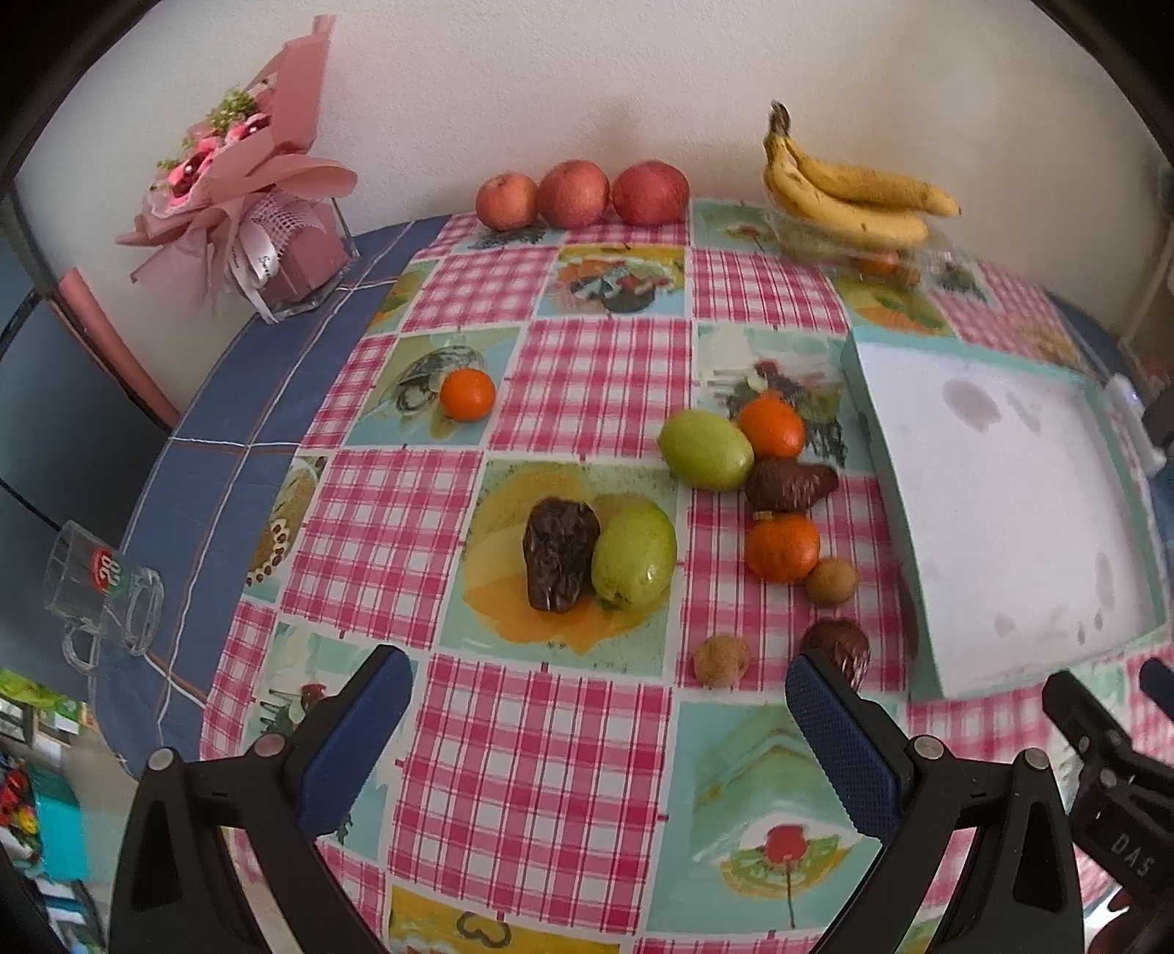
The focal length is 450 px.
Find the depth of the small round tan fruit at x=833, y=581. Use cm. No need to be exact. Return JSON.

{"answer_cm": 18}

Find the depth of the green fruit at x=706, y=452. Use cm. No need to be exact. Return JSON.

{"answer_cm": 21}

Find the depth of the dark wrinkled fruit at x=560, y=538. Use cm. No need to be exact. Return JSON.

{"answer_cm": 20}

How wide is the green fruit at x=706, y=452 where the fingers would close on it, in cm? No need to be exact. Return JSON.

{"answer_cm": 5}

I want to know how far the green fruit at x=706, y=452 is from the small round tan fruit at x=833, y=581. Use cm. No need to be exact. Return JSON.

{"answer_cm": 9}

